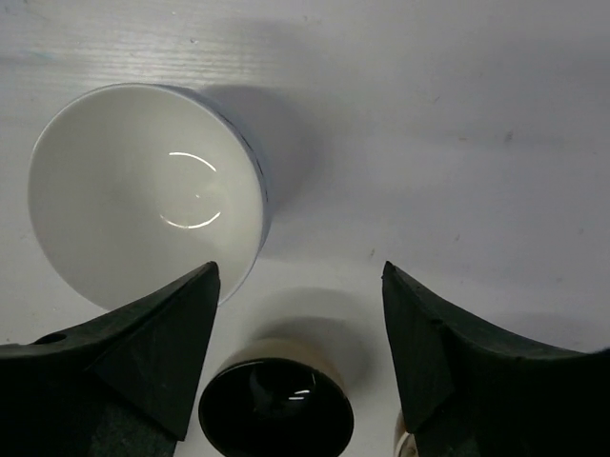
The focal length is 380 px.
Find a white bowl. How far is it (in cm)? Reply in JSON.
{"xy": [149, 186], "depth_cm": 26.3}
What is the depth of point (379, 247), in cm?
27.6
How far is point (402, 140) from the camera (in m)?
0.246
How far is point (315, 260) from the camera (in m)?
0.283
